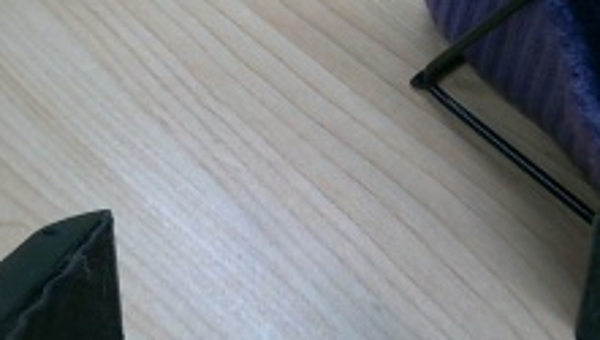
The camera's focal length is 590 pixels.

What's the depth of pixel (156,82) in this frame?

Maybe 196 millimeters.

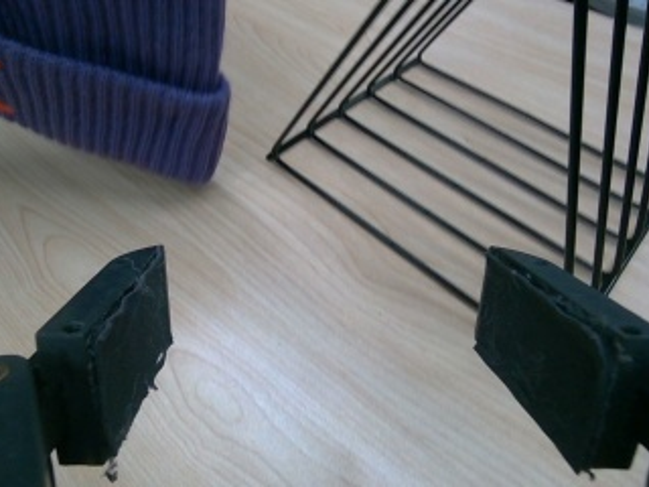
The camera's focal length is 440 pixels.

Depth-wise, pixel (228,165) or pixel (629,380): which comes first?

Going with pixel (629,380).

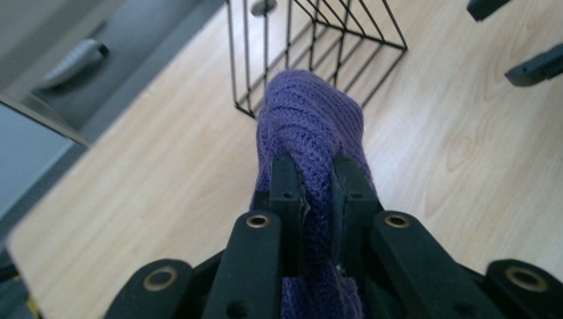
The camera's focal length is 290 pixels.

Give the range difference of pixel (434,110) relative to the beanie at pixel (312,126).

Looks like 224 millimeters.

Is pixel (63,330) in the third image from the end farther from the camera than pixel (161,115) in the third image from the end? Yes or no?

No

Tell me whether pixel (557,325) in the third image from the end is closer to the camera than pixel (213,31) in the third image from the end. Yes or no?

Yes

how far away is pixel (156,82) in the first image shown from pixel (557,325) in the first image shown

140 millimeters

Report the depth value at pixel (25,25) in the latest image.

Approximately 1030 millimeters.

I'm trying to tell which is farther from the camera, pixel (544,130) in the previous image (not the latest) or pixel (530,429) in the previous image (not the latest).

Pixel (544,130) in the previous image (not the latest) is farther.

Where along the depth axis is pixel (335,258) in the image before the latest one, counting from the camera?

Its depth is about 236 millimeters.

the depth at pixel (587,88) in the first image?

Pixel (587,88) in the first image sits about 131 millimeters away.

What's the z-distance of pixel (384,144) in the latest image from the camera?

About 333 millimeters.

